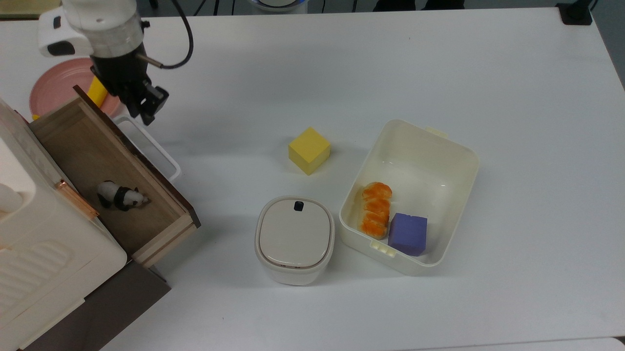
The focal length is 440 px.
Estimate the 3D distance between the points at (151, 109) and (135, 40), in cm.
13.2
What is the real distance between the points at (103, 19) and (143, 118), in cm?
22.5
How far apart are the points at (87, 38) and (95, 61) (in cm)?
5.5
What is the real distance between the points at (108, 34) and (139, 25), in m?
0.049
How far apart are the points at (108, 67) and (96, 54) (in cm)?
3.0
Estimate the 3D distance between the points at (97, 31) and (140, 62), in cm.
9.0
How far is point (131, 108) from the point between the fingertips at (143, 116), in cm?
2.5
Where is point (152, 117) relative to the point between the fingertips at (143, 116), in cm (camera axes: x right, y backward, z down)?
2.1, 1.4, 0.4
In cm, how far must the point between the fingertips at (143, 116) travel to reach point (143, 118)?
2.8
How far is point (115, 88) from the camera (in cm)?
67.8
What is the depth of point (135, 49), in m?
0.600
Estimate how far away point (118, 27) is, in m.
0.541
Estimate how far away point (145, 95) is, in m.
0.691
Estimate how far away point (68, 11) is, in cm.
51.9
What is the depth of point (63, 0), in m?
0.503
